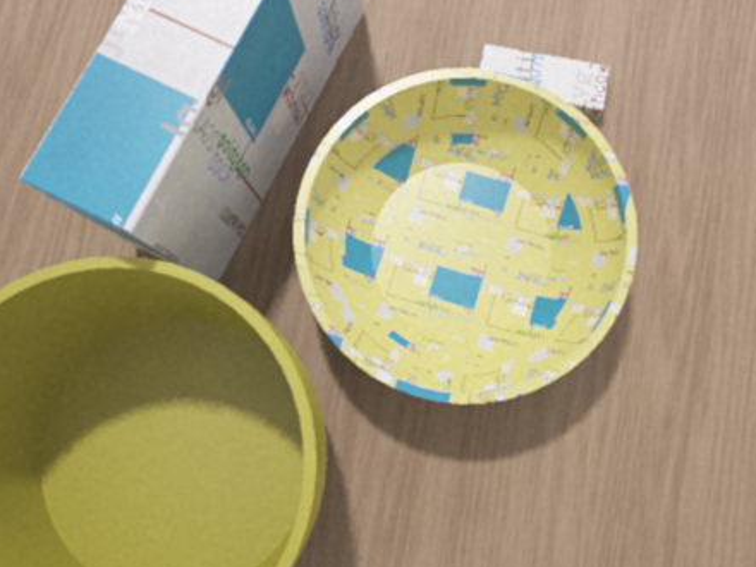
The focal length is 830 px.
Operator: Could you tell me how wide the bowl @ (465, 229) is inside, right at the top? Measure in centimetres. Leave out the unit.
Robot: 15.8
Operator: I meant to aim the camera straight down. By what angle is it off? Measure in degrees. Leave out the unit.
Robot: 9
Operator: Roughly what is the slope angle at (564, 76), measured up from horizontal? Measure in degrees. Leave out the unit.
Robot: 0
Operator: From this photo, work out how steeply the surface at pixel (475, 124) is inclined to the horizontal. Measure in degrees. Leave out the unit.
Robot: 52
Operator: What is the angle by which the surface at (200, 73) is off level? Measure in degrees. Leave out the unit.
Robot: 0
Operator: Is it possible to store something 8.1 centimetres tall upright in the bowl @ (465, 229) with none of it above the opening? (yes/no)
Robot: no
